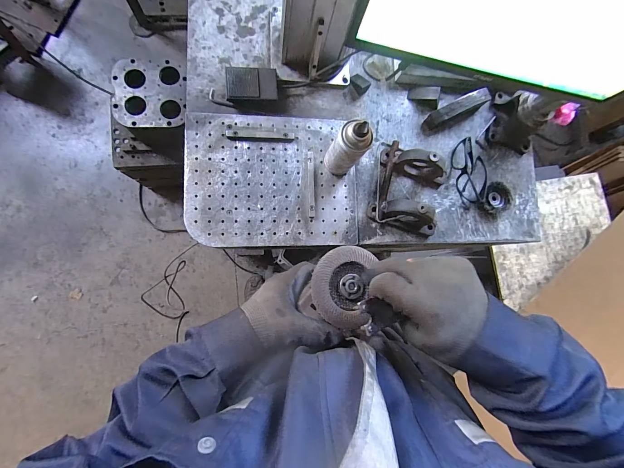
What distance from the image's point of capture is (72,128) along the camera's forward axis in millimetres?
1327

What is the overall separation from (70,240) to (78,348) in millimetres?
468

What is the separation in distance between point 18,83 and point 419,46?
5.742 ft

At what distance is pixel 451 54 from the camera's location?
623mm

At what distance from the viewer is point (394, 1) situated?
2.002 ft

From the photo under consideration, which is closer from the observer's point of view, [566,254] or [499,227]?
[499,227]

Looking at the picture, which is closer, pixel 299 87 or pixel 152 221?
pixel 299 87

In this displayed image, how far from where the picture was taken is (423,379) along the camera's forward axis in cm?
33.2

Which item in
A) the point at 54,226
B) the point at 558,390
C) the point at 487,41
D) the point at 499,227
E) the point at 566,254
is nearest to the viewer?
the point at 558,390

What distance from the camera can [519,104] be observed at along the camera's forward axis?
2.139 feet

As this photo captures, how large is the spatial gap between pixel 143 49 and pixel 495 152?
5.528 ft

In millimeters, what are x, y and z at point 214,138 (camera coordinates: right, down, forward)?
(-197, -194, 582)

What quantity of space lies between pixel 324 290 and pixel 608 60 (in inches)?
22.64

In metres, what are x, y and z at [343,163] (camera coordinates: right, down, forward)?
(0.061, -0.133, 0.545)

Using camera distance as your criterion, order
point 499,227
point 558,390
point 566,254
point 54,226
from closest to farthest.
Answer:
point 558,390 < point 499,227 < point 566,254 < point 54,226

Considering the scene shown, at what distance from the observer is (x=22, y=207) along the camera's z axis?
49.88 inches

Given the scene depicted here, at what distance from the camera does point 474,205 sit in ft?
2.191

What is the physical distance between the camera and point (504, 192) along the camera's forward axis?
0.674m

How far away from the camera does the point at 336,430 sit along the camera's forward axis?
0.213 m

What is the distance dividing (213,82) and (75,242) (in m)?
1.134

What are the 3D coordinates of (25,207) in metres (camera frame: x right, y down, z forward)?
(-1.267, -0.115, 1.269)

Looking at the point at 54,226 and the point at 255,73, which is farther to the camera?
the point at 54,226

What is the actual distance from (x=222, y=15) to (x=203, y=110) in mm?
228
